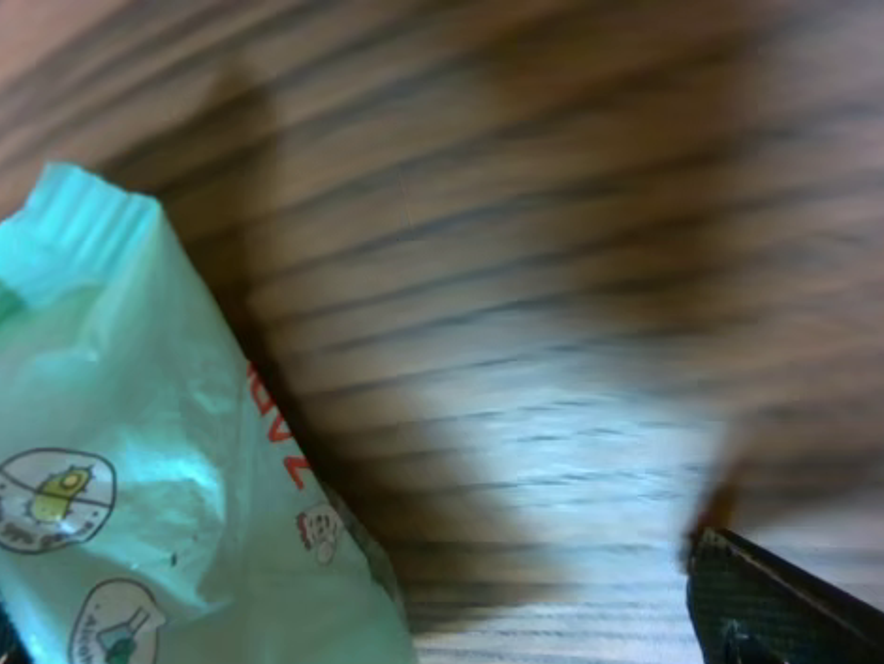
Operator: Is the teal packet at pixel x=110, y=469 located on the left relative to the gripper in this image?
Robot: Yes.
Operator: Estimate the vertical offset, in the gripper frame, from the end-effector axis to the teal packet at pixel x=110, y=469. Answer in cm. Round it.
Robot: 3 up
